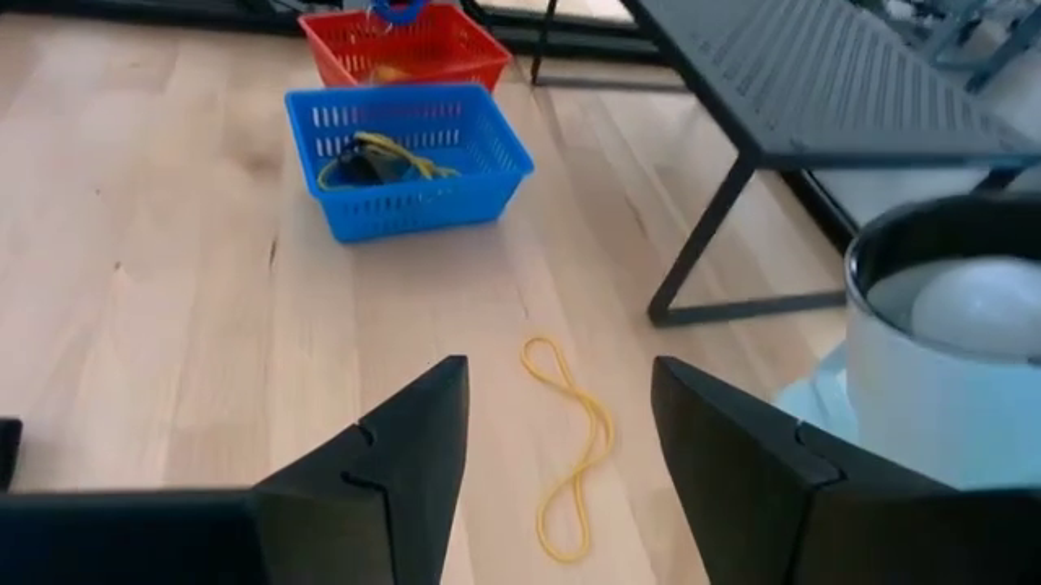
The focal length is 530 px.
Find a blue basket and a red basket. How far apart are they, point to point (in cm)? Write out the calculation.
Blue basket: pixel (443, 121), depth ≈ 43.6 cm
Red basket: pixel (439, 49), depth ≈ 53.4 cm
Offset across the image ≈ 10.6 cm
Depth offset = 53.4 − 43.6 = 9.8 cm
Total distance = √(offset across the image² + depth offset²) = √(10.6² + 9.8²) = 14.4 cm
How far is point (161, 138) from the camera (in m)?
0.40
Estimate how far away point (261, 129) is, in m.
0.43
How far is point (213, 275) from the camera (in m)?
0.33
